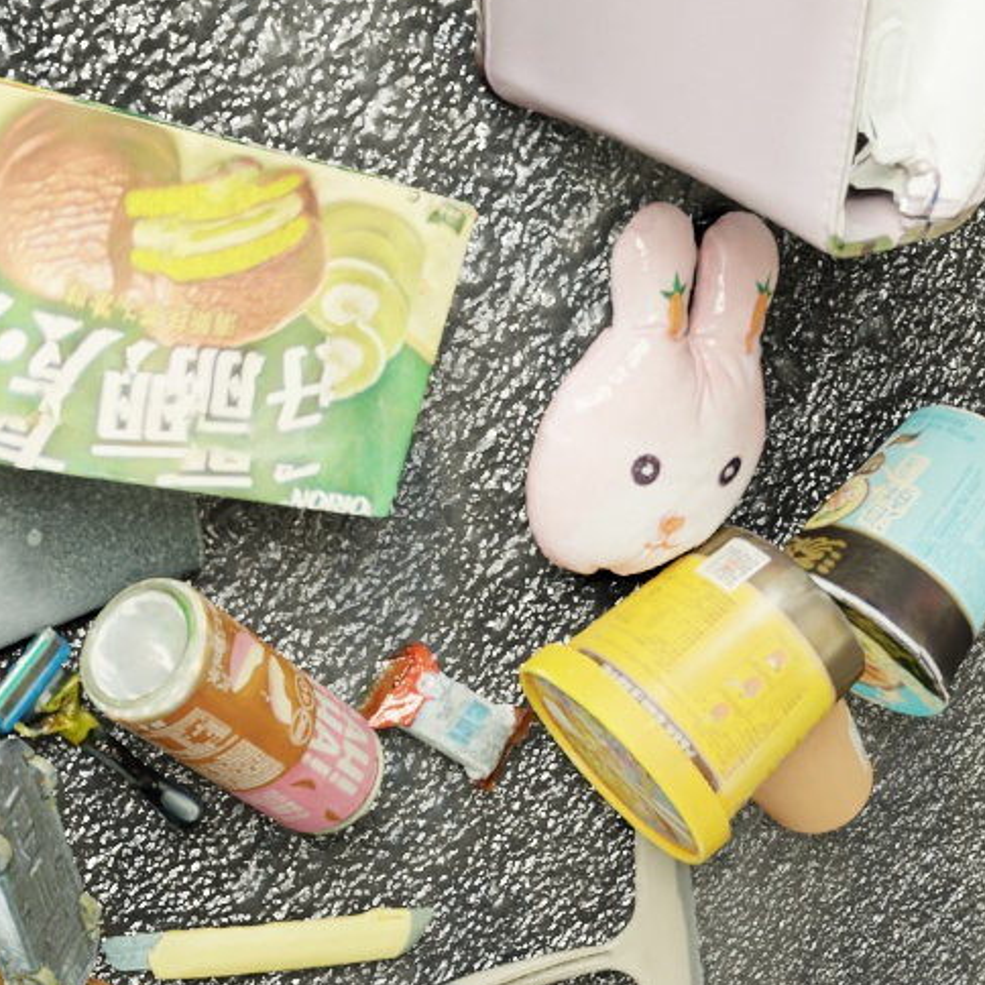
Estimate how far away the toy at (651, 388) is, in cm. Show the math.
Opposite edges: (745, 210), (595, 573)
Real size across the line of sight ~ 16.6 cm
Size in pixels = sqrt((745 - 595)**2 + (573 - 210)**2) = 393 px
Focal length ~ 1870 px
Distance from the camera = focal length * real size / size in pixels = 1870 * 16.6 / 393 = 79.0 cm
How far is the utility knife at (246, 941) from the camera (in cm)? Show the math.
Opposite edges: (107, 962), (424, 931)
Real size across the line of sight ~ 14.6 cm
Size in pixels = sqrt((424 - 107)**2 + (962 - 931)**2) = 319 px
Distance from the camera = focal length * real size / size in pixels = 1870 * 14.6 / 319 = 85.6 cm
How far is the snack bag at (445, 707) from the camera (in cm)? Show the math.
Opposite edges: (379, 674), (509, 753)
Real size across the line of sight ~ 6.8 cm
Size in pixels = sqrt((509 - 379)**2 + (753 - 674)**2) = 152 px
Distance from the camera = focal length * real size / size in pixels = 1870 * 6.8 / 152 = 83.7 cm
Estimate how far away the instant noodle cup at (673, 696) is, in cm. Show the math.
Opposite edges: (659, 572), (829, 831)
Real size across the line of sight ~ 13.9 cm
Size in pixels = sqrt((829 - 659)**2 + (831 - 572)**2) = 310 px
Distance from the camera = focal length * real size / size in pixels = 1870 * 13.9 / 310 = 83.8 cm
